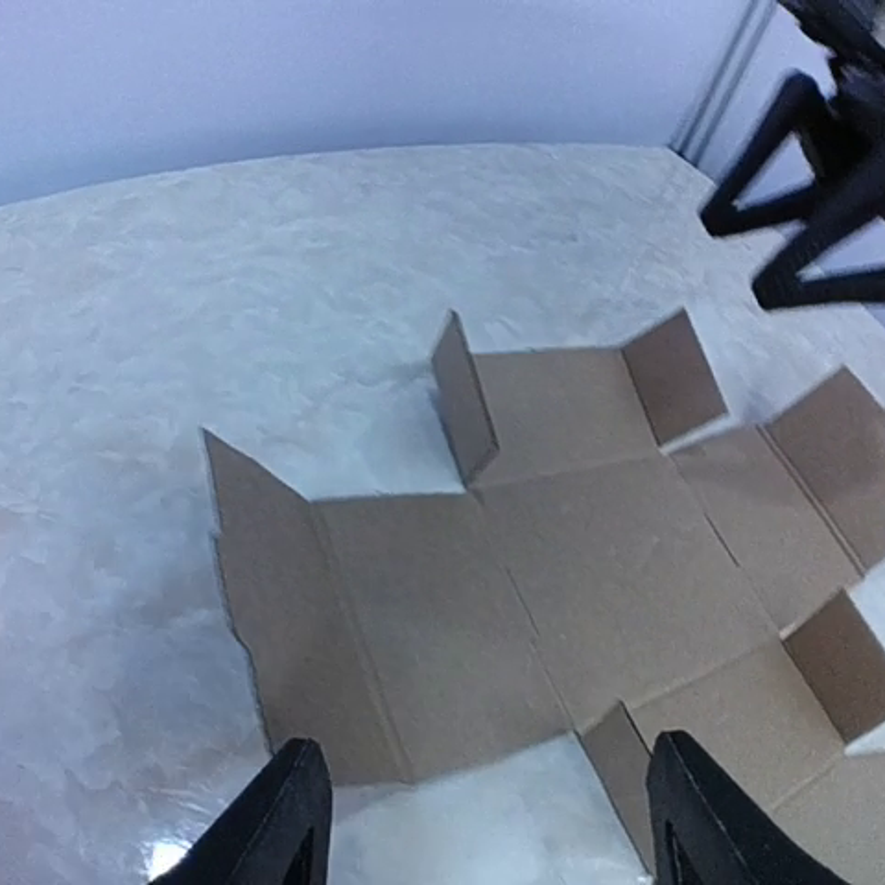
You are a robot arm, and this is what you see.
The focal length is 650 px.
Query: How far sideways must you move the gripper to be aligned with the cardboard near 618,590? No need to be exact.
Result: From here, 5 cm right.
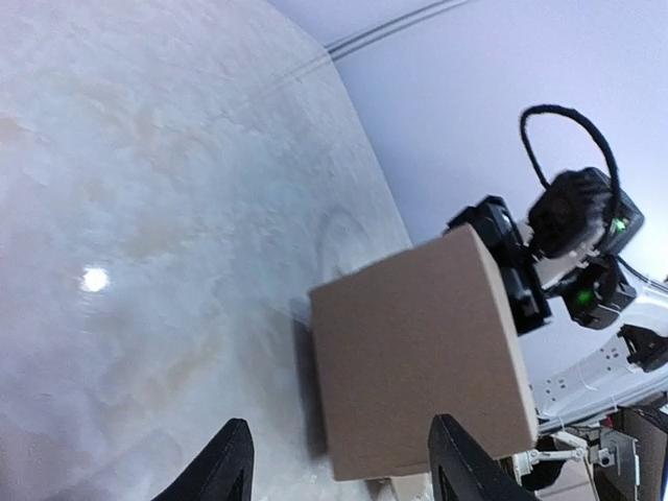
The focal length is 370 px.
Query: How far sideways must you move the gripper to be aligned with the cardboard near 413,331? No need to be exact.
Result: From here, 4 cm right.
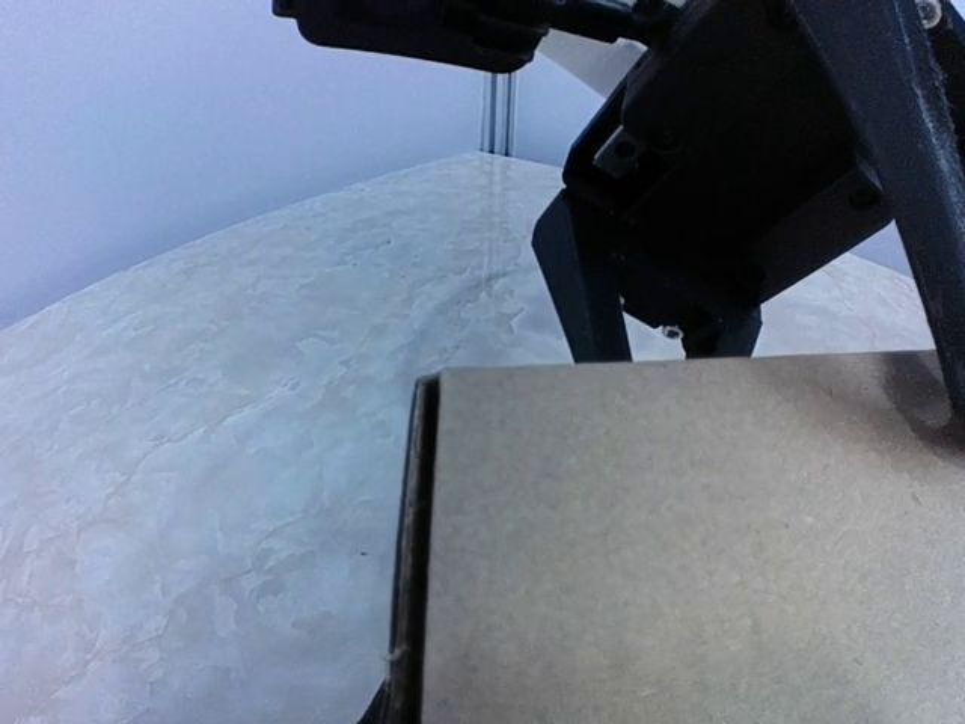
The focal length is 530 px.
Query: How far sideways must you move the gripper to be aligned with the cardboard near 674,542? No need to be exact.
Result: From here, 2 cm right.
